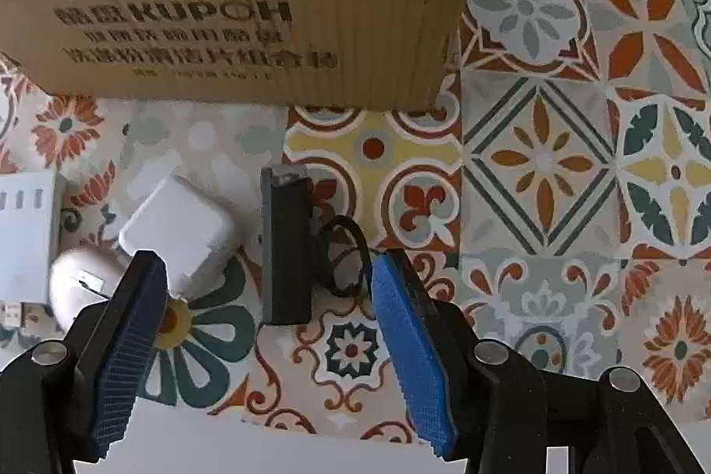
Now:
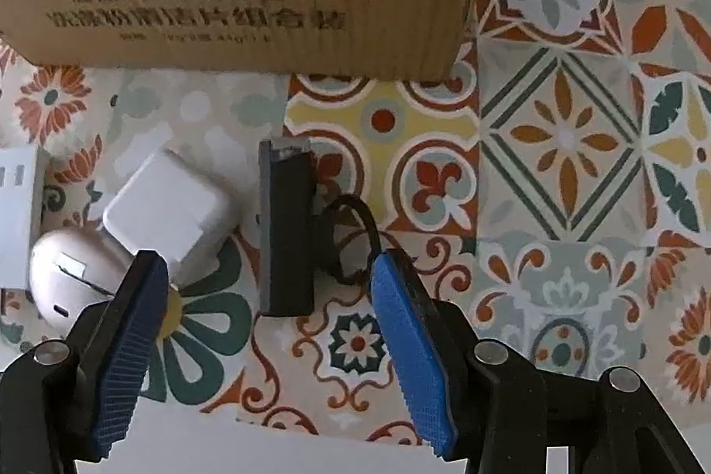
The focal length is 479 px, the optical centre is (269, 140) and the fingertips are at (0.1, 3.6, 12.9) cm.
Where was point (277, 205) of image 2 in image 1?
[277, 226]
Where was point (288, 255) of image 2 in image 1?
[288, 270]
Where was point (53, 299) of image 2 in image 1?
[71, 312]
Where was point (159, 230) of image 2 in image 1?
[168, 247]
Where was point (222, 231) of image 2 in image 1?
[228, 250]
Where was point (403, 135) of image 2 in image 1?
[391, 161]
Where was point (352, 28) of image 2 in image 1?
[343, 67]
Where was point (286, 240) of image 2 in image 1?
[286, 257]
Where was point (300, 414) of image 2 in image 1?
[300, 415]
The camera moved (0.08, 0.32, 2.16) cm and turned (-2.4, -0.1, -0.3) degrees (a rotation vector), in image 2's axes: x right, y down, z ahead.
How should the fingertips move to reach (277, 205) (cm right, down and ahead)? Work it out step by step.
Match in image 1: (277, 226)
Lens distortion: small
Without the rotation = (277, 226) rotated by (2.4, 0.1, 0.3) degrees = (277, 205)
Parallax in x = 277 - 277 = 0 px, too small to triangulate
Depth by eye ≈ 18.1 cm
Right of the camera = (x - centre x) · depth / focal length = (277 - 269) · 18.1 / 479 = 0.3 cm
Down from the camera = (y - centre y) · depth / focal length = (205 - 140) · 18.1 / 479 = 2.5 cm
From the fingertips = (right, down, depth) - fingertips = (0.3, 2.5, 18.1) - (0.1, 3.6, 12.9) = (0.2, -1.1, 5.2) cm
Between the fingers? no
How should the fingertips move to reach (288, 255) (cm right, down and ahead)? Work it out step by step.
Match in image 1: (288, 270)
Lens distortion: small
Without the rotation = (288, 270) rotated by (2.4, 0.1, 0.3) degrees = (288, 249)
Parallax in y = 249 - 255 = -6 px, too small to triangulate
Depth by eye ≈ 17.5 cm
Right of the camera = (x - centre x) · depth / focal length = (288 - 269) · 17.5 / 479 = 0.7 cm
Down from the camera = (y - centre y) · depth / focal length = (255 - 140) · 17.5 / 479 = 4.2 cm
From the fingertips = (right, down, depth) - fingertips = (0.7, 4.2, 17.5) - (0.1, 3.6, 12.9) = (0.6, 0.6, 4.6) cm
Between the fingers? no
